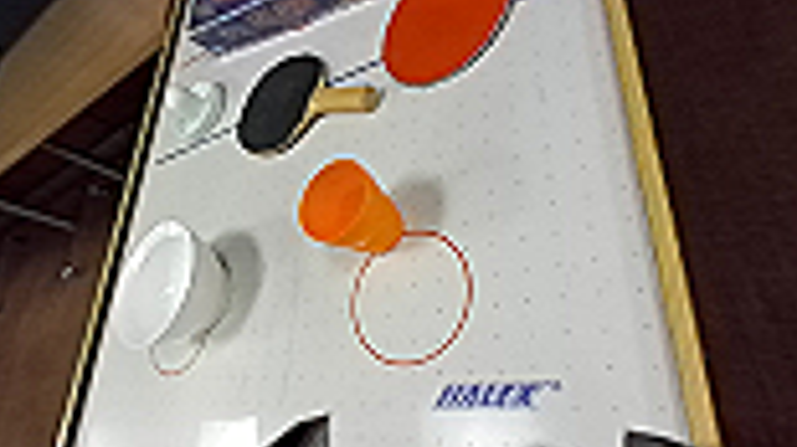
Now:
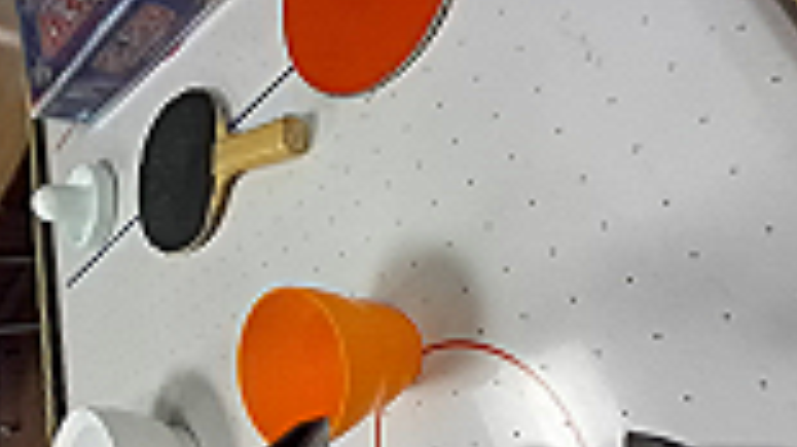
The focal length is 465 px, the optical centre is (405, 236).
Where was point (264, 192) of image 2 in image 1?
[336, 130]
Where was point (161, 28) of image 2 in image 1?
[303, 10]
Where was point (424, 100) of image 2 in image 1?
[451, 100]
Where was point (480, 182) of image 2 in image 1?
[466, 149]
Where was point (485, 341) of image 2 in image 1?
[440, 232]
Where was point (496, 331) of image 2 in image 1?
[447, 228]
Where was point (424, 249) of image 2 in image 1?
[423, 179]
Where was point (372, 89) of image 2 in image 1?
[424, 87]
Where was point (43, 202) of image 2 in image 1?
[172, 95]
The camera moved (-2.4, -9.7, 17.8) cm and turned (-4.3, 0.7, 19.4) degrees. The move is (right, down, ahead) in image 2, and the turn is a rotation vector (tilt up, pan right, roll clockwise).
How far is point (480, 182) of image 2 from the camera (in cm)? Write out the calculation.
Same point in image 1: (466, 149)
Lens distortion: small
Corrected for the turn = (466, 149) rotated by (4.3, -0.7, -19.4) degrees = (423, 98)
Parallax in y = 98 - 182 = -84 px
Pixels from centre = 98 - 236 = -138 px
Depth = (focal length × move down - pixels from centre × move ahead) / parallax = (465 × (-9.7) - (-138) × 17.8) / (-84) = (-4510.5 - (-2456.4)) / (-84) = -2054.1 / (-84) = 24.5 cm
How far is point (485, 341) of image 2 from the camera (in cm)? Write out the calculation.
Same point in image 1: (440, 232)
Lens distortion: small
Corrected for the turn = (440, 232) rotated by (4.3, -0.7, -19.4) degrees = (425, 187)
Parallax in y = 187 - 341 = -154 px
Pixels from centre = 187 - 236 = -49 px
Depth = (focal length × move down - pixels from centre × move ahead) / parallax = (465 × (-9.7) - (-49) × 17.8) / (-154) = (-4510.5 - (-872.2)) / (-154) = -3638.3 / (-154) = 23.6 cm
